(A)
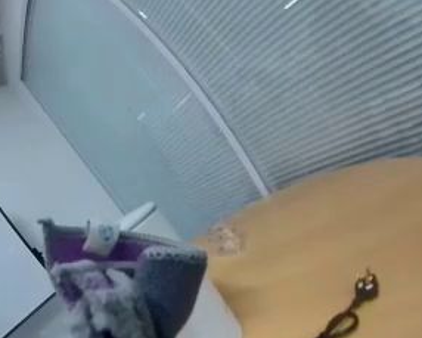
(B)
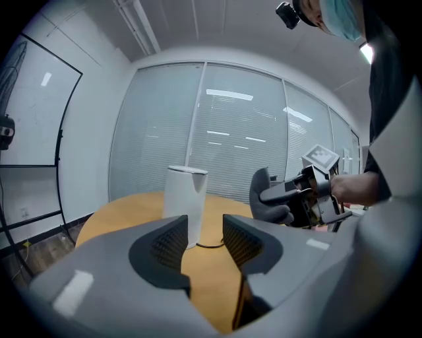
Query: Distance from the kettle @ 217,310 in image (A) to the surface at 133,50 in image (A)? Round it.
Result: 104 centimetres
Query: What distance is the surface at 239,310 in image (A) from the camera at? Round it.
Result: 37 centimetres
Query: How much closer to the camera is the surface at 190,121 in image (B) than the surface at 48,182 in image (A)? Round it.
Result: 44 centimetres
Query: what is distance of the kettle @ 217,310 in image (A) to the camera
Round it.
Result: 28 centimetres
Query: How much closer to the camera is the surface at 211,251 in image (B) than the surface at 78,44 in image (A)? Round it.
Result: 77 centimetres
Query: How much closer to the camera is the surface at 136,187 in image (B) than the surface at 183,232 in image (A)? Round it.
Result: 34 centimetres
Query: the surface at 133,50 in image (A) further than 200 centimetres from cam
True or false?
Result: false
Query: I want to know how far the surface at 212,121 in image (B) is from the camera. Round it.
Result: 100 centimetres
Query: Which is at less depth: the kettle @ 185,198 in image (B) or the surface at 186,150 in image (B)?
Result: the kettle @ 185,198 in image (B)
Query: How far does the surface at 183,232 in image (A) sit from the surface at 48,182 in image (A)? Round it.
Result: 115 centimetres
